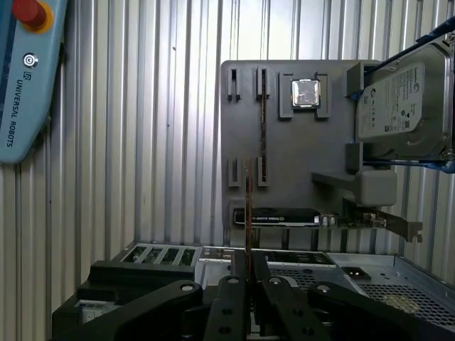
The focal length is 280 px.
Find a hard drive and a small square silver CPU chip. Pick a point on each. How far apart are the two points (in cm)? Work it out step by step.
Hard drive: at (402, 106), depth ≈ 25.9 cm
Small square silver CPU chip: at (305, 93), depth ≈ 33.9 cm
Gap across the image ≈ 7.7 cm
Depth gap = 33.9 - 25.9 = 8.0 cm
Distance = sqrt(gap across the image^2 + depth gap^2) = sqrt(7.7^2 + 8.0^2) = 11.1 cm
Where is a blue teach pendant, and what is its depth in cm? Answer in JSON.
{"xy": [28, 77], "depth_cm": 31.7}
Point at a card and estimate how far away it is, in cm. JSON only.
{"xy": [284, 217], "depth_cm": 29.1}
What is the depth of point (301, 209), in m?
0.32
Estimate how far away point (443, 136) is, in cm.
21.5
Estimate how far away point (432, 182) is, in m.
0.37
